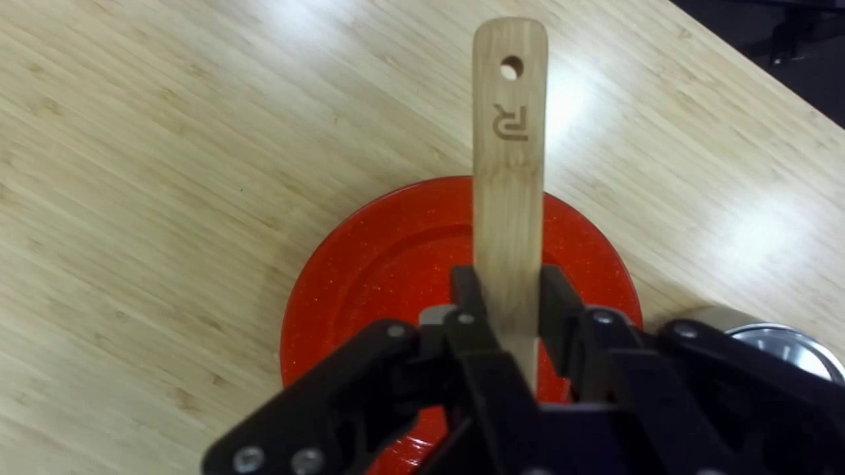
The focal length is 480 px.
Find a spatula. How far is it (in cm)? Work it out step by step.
Position in the image: (507, 218)
Edge pixels: (473, 205), (542, 205)
Apparent size = 542 - 473 = 69 px
Actual size: about 2.3 cm
Depth = focal length * actual size / apparent size = 480 * 2.3 / 69 = 16.0 cm
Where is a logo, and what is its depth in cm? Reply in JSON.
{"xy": [510, 123], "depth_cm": 15.2}
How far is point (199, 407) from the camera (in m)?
0.369
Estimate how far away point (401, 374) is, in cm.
11.6
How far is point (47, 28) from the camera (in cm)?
31.9
